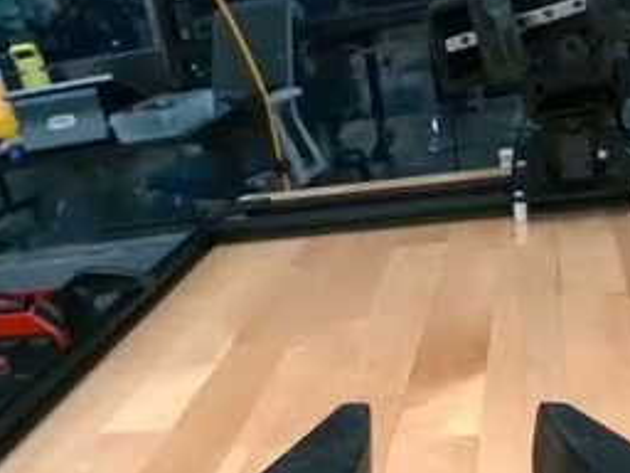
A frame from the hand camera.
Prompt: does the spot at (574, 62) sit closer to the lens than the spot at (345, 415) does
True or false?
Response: False.

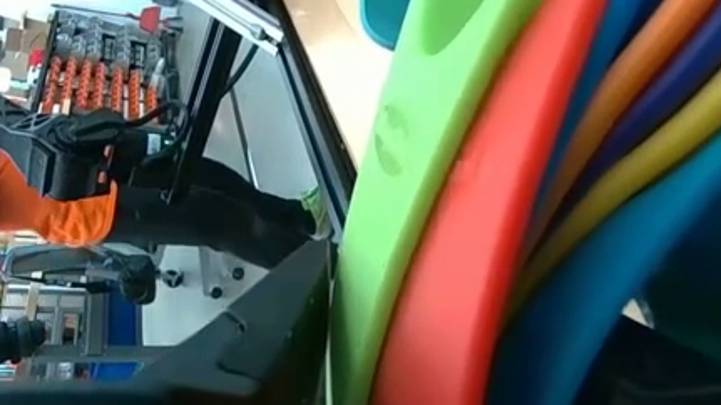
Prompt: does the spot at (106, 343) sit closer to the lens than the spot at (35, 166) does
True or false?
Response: False.

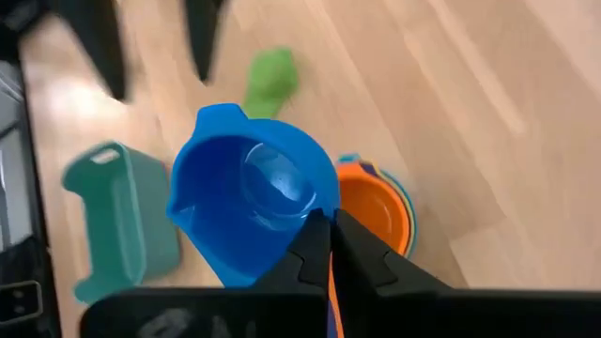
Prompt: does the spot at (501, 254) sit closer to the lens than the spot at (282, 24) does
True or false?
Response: True.

